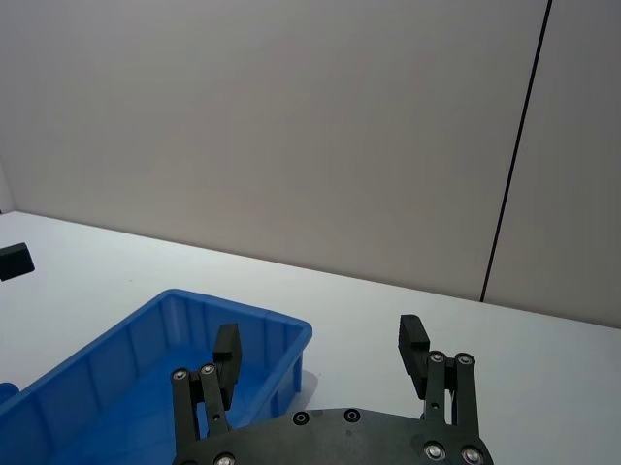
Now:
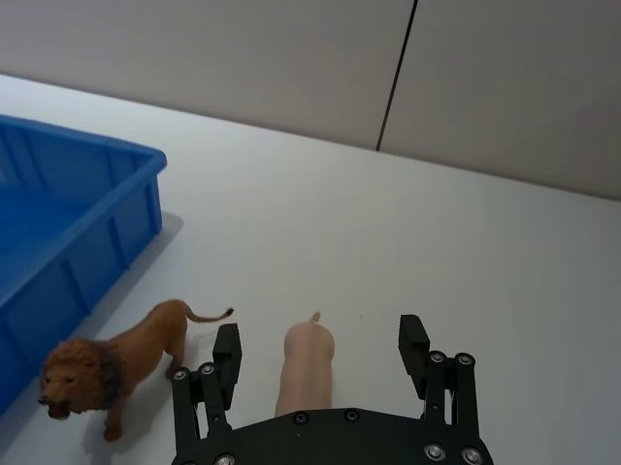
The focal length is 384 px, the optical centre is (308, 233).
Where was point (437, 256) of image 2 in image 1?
[567, 424]
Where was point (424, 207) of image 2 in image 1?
[541, 366]
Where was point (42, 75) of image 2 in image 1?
[193, 240]
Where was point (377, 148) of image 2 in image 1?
[481, 300]
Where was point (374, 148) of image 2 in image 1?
[477, 300]
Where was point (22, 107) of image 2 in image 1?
[181, 269]
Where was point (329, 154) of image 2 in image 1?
[436, 307]
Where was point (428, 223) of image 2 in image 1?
[549, 384]
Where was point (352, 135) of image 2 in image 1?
[456, 287]
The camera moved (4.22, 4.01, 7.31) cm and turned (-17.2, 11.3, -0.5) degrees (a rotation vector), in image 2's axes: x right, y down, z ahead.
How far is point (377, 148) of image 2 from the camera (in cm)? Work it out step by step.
Same point in image 1: (481, 300)
Lens distortion: small
Corrected for the turn = (481, 300) rotated by (17.2, -11.3, 0.5) degrees = (395, 184)
Shift in y = 184 - 148 = 36 px
Pixels from centre = 184 - 233 = -49 px
Depth = (focal length · move down - pixels from centre · move ahead) / shift = (384 · 4.01 - (-49) · 7.31) / 36 = (1539.84 - (-358.19)) / 36 = 1898.03 / 36 = 52.7 cm
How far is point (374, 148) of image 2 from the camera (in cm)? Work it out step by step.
Same point in image 1: (477, 300)
Lens distortion: small
Corrected for the turn = (477, 300) rotated by (17.2, -11.3, 0.5) degrees = (392, 184)
Shift in y = 184 - 148 = 36 px
Pixels from centre = 184 - 233 = -49 px
Depth = (focal length · move down - pixels from centre · move ahead) / shift = (384 · 4.01 - (-49) · 7.31) / 36 = (1539.84 - (-358.19)) / 36 = 1898.03 / 36 = 52.7 cm
